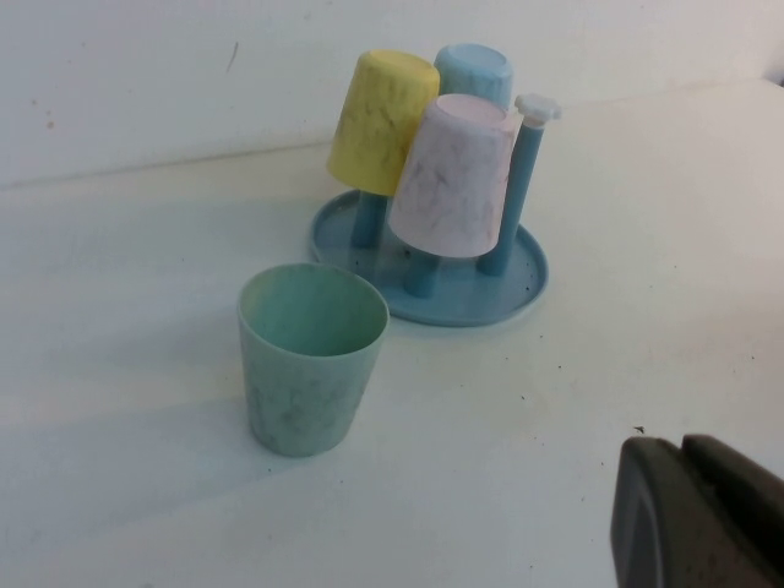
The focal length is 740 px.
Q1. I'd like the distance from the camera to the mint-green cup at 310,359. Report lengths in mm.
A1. ~332 mm

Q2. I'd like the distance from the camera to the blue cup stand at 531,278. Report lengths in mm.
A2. ~552 mm

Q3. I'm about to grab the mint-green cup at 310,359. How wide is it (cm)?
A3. ~6.4 cm

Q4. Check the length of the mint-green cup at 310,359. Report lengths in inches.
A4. ~4.0 in

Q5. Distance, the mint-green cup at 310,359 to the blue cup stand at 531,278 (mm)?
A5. ~265 mm

